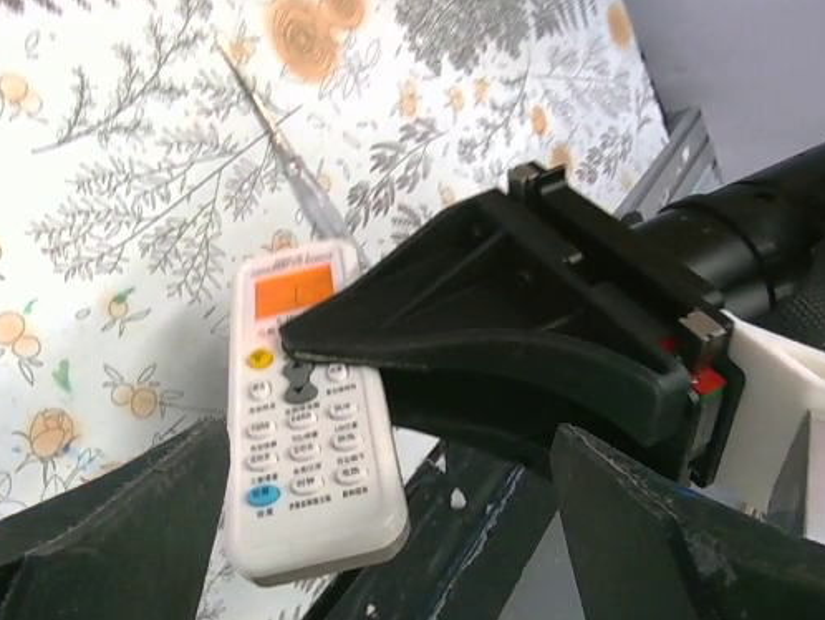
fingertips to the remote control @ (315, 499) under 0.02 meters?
no
